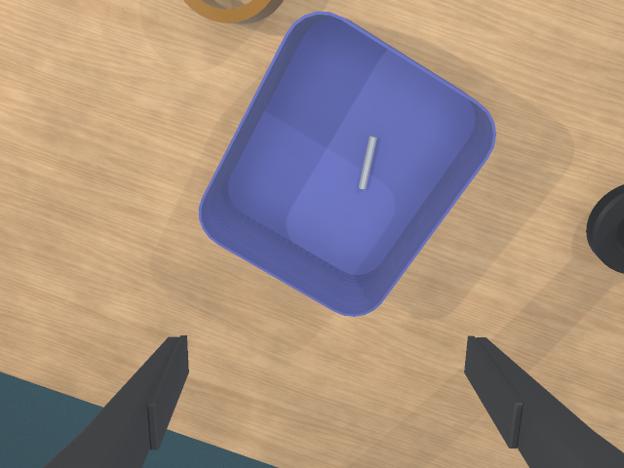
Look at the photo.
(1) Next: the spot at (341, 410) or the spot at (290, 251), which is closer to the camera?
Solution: The spot at (290, 251)
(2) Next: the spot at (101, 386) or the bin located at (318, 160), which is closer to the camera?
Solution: The bin located at (318, 160)
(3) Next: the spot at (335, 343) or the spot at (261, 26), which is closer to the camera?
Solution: The spot at (261, 26)
